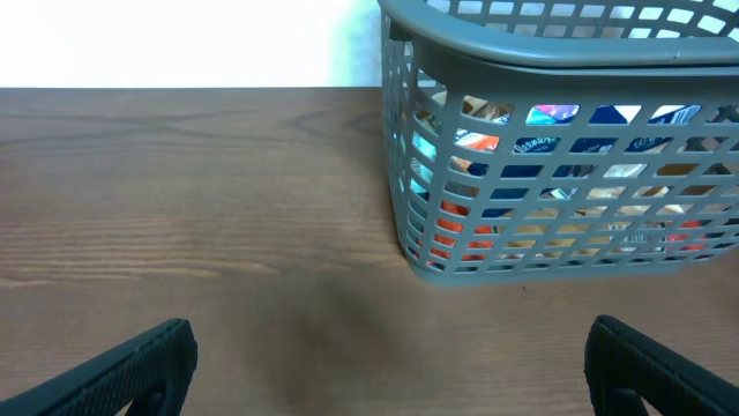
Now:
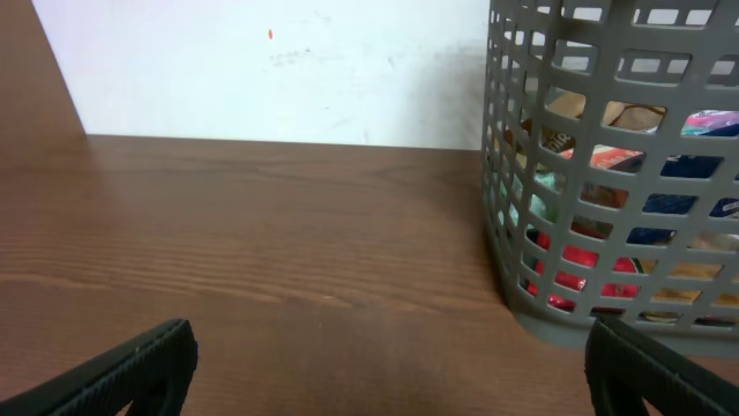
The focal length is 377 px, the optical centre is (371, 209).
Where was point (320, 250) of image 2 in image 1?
[246, 218]
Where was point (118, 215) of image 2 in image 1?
[30, 199]
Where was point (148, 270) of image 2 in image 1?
[85, 259]
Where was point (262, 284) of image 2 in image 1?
[198, 260]
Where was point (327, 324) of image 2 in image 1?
[260, 290]
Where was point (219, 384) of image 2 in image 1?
hidden
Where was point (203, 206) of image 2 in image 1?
[122, 179]
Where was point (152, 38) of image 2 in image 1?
out of view
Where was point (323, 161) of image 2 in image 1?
[237, 111]
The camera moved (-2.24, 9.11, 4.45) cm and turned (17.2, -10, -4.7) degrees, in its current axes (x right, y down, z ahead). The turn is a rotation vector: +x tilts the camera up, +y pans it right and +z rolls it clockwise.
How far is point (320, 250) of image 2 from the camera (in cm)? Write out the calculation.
In image 1: (246, 218)
Lens distortion: small
With the camera's turn undone = (246, 218) rotated by (-17.2, 10, 4.7) degrees = (307, 325)
Disparity in y = 325 - 250 = 75 px
Pixels from centre = 325 - 209 = 116 px
Depth = (focal length × move down - pixels from centre × move ahead) / disparity = (377 × 9.11 - 116 × 4.45) / 75 = (3434.47 - 516.2) / 75 = 2918.27 / 75 = 38.9 cm
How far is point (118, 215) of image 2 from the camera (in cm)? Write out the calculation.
In image 1: (30, 199)
Lens distortion: small
With the camera's turn undone = (30, 199) rotated by (-17.2, 10, 4.7) degrees = (125, 286)
Disparity in y = 286 - 215 = 71 px
Pixels from centre = 286 - 209 = 77 px
Depth = (focal length × move down - pixels from centre × move ahead) / disparity = (377 × 9.11 - 77 × 4.45) / 71 = (3434.47 - 342.65) / 71 = 3091.82 / 71 = 43.5 cm
